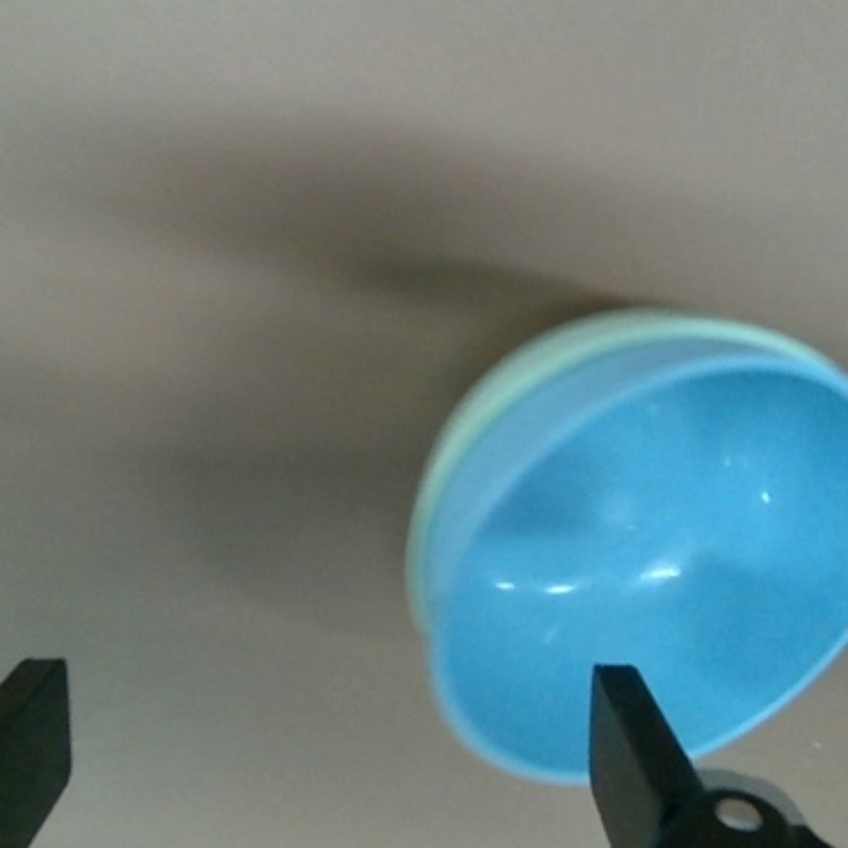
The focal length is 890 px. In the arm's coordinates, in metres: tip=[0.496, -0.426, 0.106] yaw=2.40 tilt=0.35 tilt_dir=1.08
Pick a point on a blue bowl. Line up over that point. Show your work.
Blue bowl: pixel (664, 492)
Going straight down, the gripper lands at: (318, 401)
Offset right in the picture ≈ 0.099 m
Offset up in the picture ≈ -0.023 m
Picture right, in the arm's axes = (cos(yaw), sin(yaw)) = (cos(2.40), sin(2.40)) = (-0.737, 0.675)
Picture up, in the arm's axes = (-sin(yaw), cos(yaw)) = (-0.675, -0.737)
Move = offset right × picture right + offset up × picture up = 0.099 × (-0.737, 0.675) + (-0.023) × (-0.675, -0.737) = (-0.057, 0.084) m
New position = tip + move = (0.496, -0.426) + (-0.057, 0.084) = (0.439, -0.342) m
Distance to move = √((-0.057)² + 0.084²) = 0.102 m
Lined up already (within 0.02 m)? 0.102 ≥ 0.02, so no
